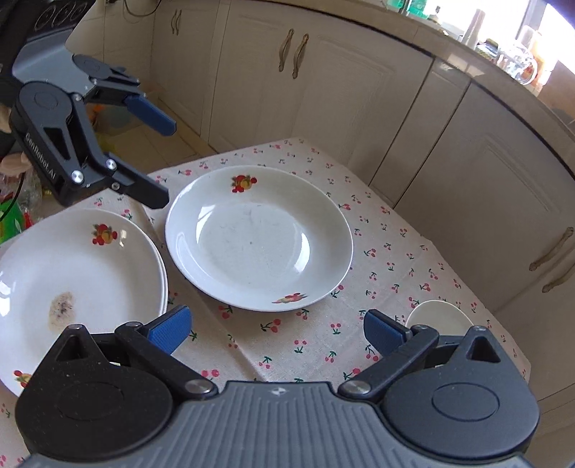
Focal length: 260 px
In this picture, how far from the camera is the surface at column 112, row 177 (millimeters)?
around 126 millimeters

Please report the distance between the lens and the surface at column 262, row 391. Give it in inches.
around 2.2 inches

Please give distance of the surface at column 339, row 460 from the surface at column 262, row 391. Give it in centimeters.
around 2.5 centimeters

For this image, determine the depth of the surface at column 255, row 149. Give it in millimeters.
around 392 millimeters

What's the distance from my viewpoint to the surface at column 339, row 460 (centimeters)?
around 3.5 centimeters

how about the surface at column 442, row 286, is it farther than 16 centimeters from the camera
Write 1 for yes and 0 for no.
1

